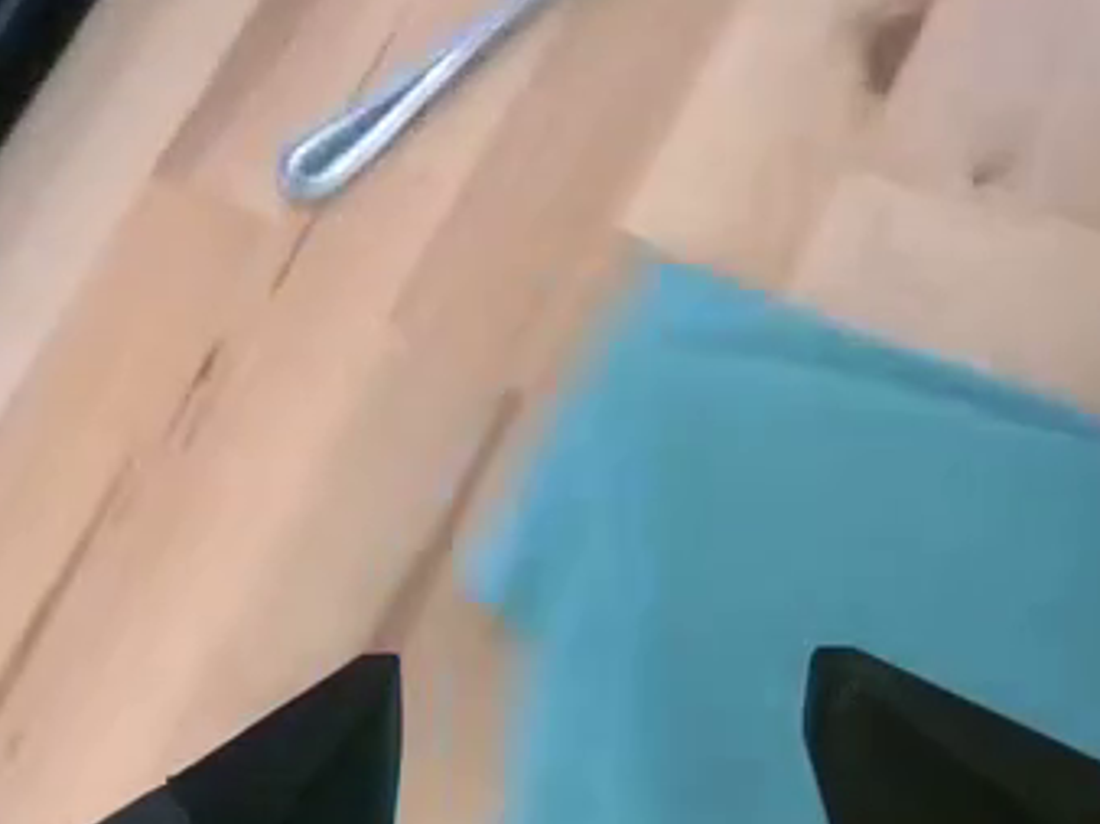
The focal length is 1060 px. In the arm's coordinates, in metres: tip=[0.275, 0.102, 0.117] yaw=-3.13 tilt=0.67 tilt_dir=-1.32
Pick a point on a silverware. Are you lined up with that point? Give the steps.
Silverware: pixel (349, 141)
Spot straight below the gripper: (671, 781)
Error right in the image ≈ -0.078 m
Error up in the image ≈ 0.170 m
Image right, in the arm's axes = (cos(yaw), sin(yaw)) = (cos(-3.13), sin(-3.13)) = (-1.000, -0.012)
Image up, in the arm's axes = (-sin(yaw), cos(yaw)) = (0.012, -1.000)
Move = error right × image right + error up × image up = -0.078 × (-1.000, -0.012) + 0.170 × (0.012, -1.000) = (0.080, -0.169) m
Goal = tip + move = (0.275, 0.102) + (0.080, -0.169) = (0.355, -0.067) m
Length of the move = √(0.080² + (-0.169)²) = 0.187 m
Lined up (within 0.02 m)? 0.187 ≥ 0.02, so no
